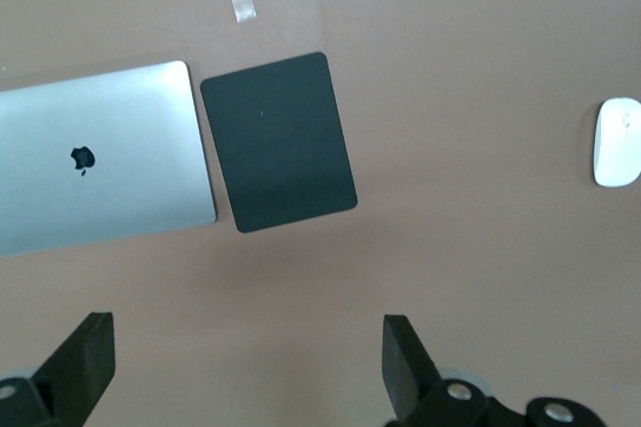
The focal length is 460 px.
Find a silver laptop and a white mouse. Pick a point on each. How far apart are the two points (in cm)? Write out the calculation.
Silver laptop: pixel (92, 158), depth ≈ 58.1 cm
White mouse: pixel (621, 138), depth ≈ 56.2 cm
Gap across the image ≈ 66.4 cm
Depth gap = 58.1 - 56.2 = 1.9 cm
Total distance = √(gap across the image² + depth gap²) = √(66.4² + 1.9²) = 66.4 cm
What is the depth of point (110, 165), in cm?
58.2
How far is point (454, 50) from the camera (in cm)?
56.5
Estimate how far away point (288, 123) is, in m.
0.58
